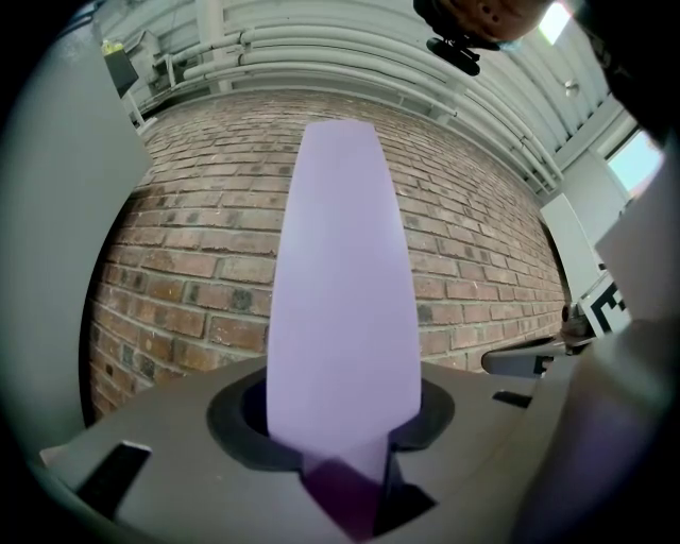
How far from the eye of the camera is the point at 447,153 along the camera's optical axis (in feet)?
2.103

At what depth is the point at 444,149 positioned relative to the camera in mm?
657

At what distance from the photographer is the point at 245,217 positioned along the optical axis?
317 millimetres

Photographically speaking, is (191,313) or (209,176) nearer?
(191,313)

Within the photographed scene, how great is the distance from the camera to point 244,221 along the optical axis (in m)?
0.313

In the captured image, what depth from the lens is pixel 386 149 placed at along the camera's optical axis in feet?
1.671

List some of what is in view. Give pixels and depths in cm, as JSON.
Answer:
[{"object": "folder", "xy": [341, 298], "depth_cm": 6.4}]

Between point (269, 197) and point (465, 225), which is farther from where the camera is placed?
point (465, 225)

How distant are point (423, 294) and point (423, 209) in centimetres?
25.8

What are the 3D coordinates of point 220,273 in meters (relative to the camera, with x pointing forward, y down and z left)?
(0.267, 0.002, 0.228)

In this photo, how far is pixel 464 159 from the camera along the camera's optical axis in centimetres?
67.8

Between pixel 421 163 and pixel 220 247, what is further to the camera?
pixel 421 163

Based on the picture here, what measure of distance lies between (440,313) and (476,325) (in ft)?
0.432

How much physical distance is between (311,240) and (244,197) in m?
0.379

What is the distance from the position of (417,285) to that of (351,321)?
1.030 feet

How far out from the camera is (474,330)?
316 mm

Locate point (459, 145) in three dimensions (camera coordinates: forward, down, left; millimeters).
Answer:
(780, -893, -841)

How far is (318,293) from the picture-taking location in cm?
6.4
